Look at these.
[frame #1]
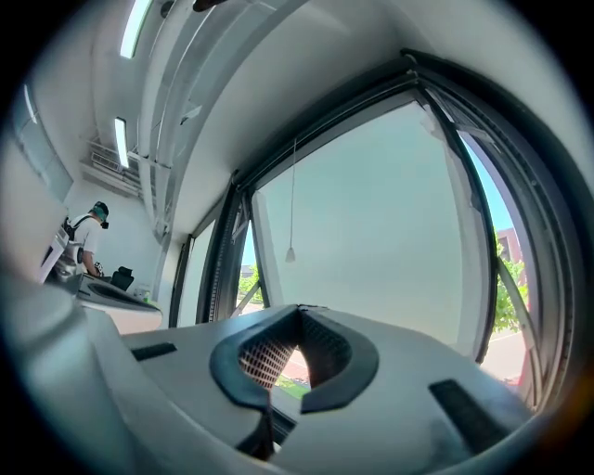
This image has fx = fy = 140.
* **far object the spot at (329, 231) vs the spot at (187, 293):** The spot at (187, 293)
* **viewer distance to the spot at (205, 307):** 17.8 inches
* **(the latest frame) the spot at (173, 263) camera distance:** 87.7 inches
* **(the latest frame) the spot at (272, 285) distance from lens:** 24.9 inches
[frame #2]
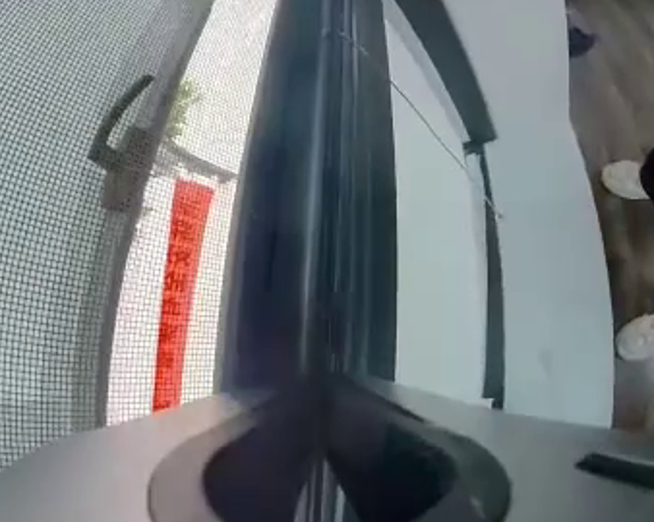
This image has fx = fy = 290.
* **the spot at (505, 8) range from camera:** 17.1 inches
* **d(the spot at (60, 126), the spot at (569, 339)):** 45.2 inches
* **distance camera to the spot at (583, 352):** 25.3 inches
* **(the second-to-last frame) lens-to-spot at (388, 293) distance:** 13.2 inches
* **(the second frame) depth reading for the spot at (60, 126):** 10.1 inches
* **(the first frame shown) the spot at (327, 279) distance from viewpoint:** 18.1 inches
